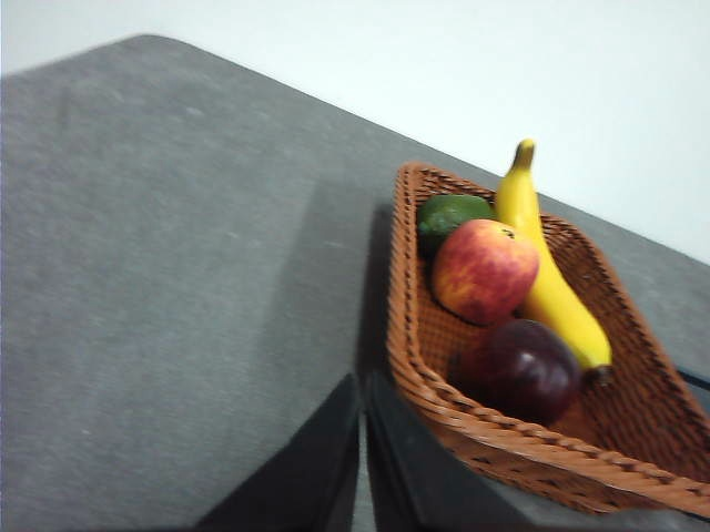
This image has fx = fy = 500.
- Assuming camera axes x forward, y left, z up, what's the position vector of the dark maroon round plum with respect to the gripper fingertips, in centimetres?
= (13.3, -8.0, -2.5)
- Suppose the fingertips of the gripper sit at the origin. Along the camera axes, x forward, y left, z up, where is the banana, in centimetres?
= (24.1, -13.4, 0.3)
